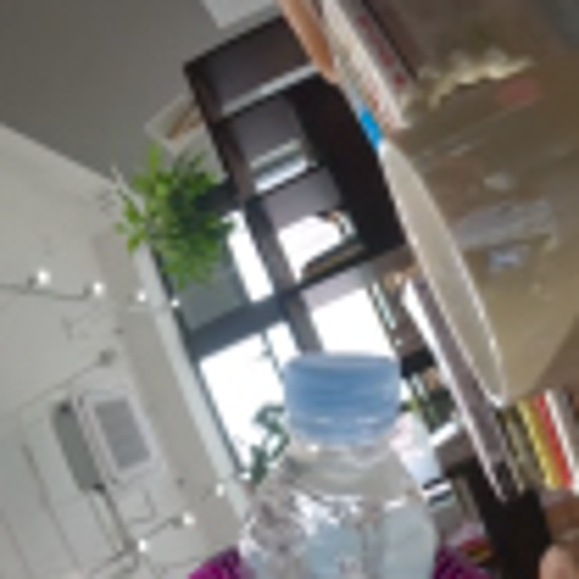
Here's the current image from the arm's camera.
How far into the scene is the spot at (114, 459), counting from the camera? Roughly is fine.
3.4 m.
which is deeper the spot at (69, 175) or the spot at (208, 91)
The spot at (69, 175).
Of the two, the spot at (258, 231) and the spot at (175, 64), which is closest to the camera?
The spot at (258, 231).
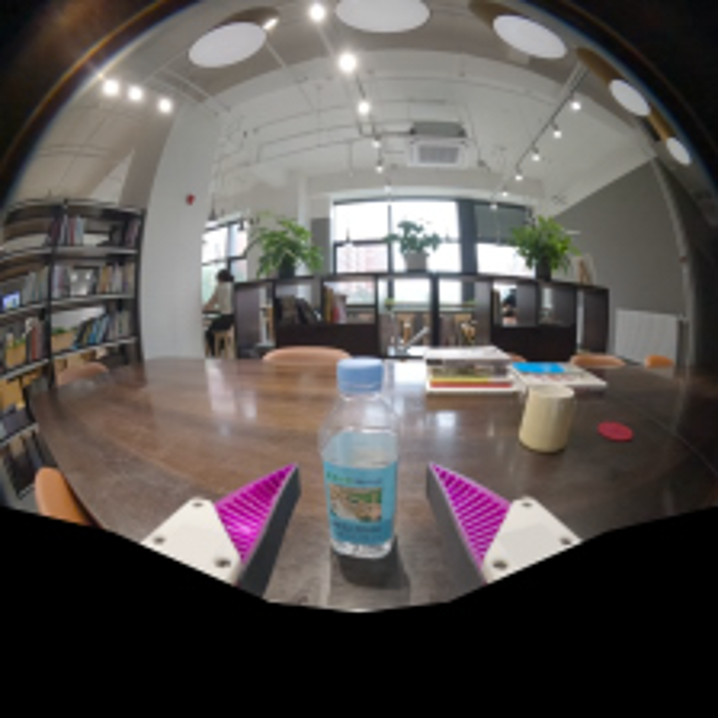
How far into the scene is the spot at (492, 411), counting from the camera? Roughly is fine.
0.5 m.
which is deeper the spot at (299, 373) or the spot at (552, 354)
The spot at (552, 354).
Of the two, the spot at (184, 200) and the spot at (424, 190), which is closest to the camera?
The spot at (184, 200).
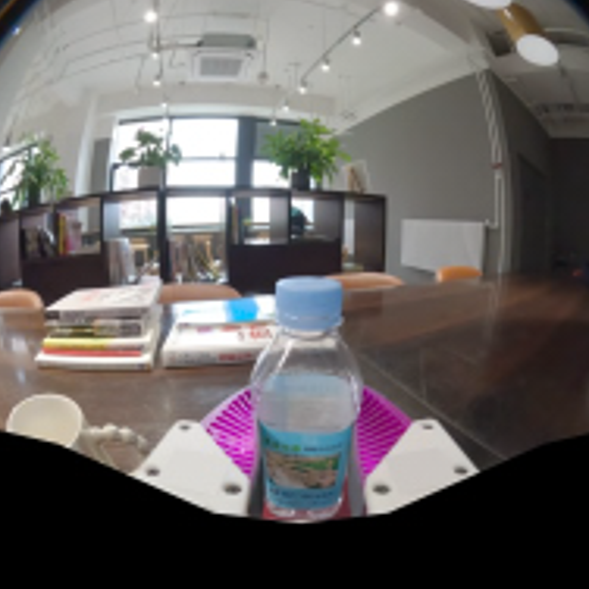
How far into the scene is the spot at (396, 224), counting from the camera? Roughly is fine.
4.1 m.
which is deeper the spot at (280, 443) or the spot at (211, 158)
The spot at (211, 158).
Of the two, the spot at (227, 83) and the spot at (452, 139), which is closest to the camera?
The spot at (452, 139).
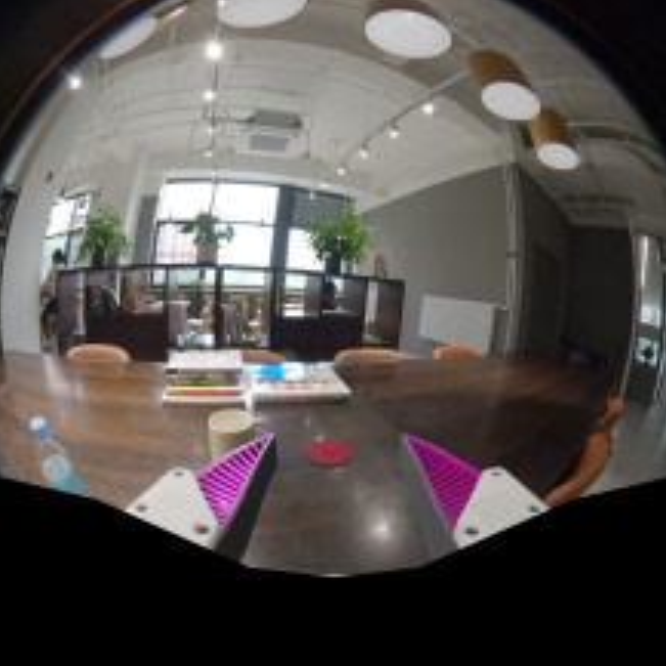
How far into the scene is the spot at (182, 204), counting from the camera? Roughly is fine.
5.1 m.
which is deeper the spot at (547, 440) or the spot at (317, 243)
The spot at (317, 243).
Of the two, the spot at (176, 247) and the spot at (213, 259), which is closest to the camera?
The spot at (213, 259).
